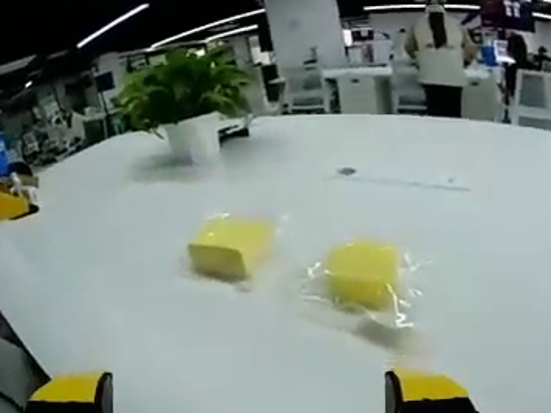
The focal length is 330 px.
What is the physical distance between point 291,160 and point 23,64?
260.58 inches

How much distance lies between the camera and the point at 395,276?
0.31 meters

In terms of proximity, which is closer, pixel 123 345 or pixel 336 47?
pixel 123 345

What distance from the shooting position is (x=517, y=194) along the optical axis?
0.48 m

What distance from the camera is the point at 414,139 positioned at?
0.81 metres

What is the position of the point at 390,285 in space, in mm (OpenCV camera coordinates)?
(116, 76, 305)

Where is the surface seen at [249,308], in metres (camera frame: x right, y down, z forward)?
(-0.027, 0.112, 0.346)

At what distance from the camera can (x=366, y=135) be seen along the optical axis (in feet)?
2.97

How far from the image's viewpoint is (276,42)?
540.3cm

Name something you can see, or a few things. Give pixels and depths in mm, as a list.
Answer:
- wrapped block (364, 274): 313 mm

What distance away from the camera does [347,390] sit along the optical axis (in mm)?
234

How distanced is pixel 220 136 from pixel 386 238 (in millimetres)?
784

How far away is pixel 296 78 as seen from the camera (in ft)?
11.80

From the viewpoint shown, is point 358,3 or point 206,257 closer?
point 206,257

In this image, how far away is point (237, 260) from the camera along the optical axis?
38.8 centimetres

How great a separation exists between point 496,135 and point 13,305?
1.22 m

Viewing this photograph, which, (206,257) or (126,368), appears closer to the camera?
(126,368)

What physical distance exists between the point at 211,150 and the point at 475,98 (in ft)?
8.70
